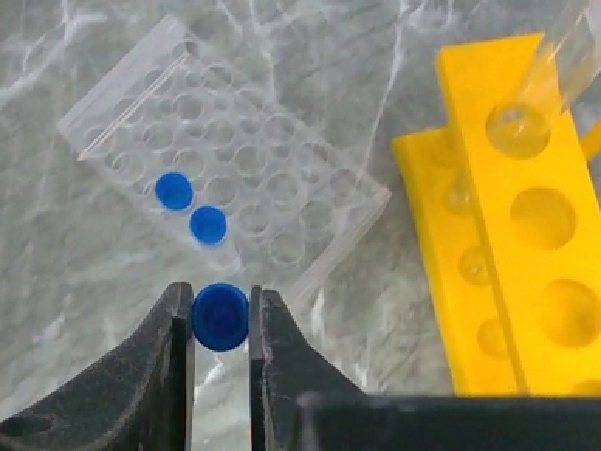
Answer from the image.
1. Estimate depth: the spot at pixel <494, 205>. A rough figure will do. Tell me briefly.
Roughly 23 cm.
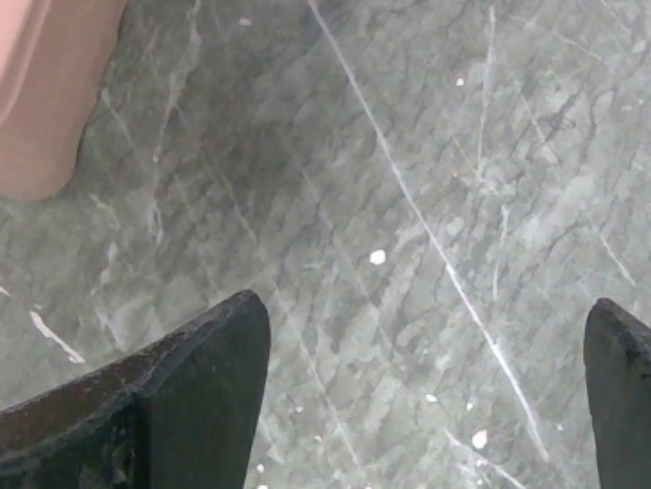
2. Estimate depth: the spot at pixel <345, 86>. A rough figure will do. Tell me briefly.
Roughly 37 cm.
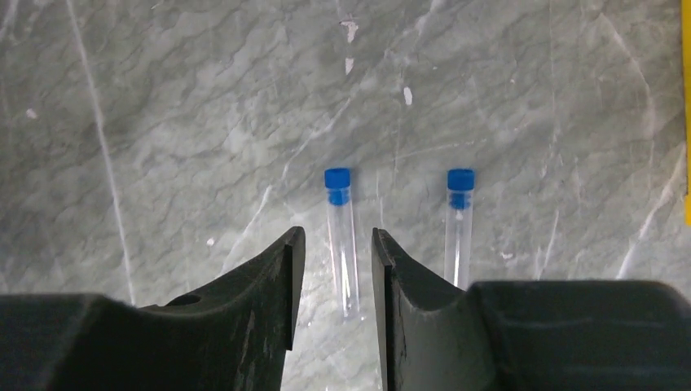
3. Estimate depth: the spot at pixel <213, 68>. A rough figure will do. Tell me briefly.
Roughly 17 cm.
